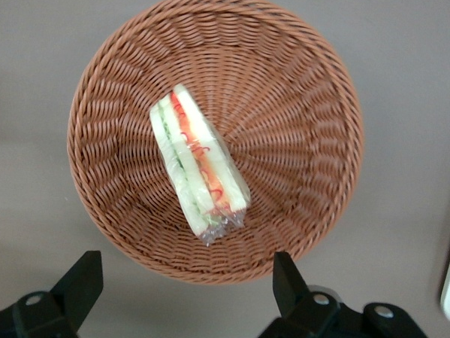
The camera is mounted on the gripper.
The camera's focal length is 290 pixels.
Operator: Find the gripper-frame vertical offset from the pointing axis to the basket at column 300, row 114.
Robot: It's 7.9 cm up.
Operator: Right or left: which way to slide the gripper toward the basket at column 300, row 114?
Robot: It's right for the basket at column 300, row 114.
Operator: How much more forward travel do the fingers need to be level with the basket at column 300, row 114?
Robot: Roughly 17.3 cm.
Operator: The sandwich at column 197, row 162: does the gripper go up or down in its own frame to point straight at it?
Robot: Move the gripper up.
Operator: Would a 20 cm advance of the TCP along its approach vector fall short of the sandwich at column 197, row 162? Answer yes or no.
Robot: no
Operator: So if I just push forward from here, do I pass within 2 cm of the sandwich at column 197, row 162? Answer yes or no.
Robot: no
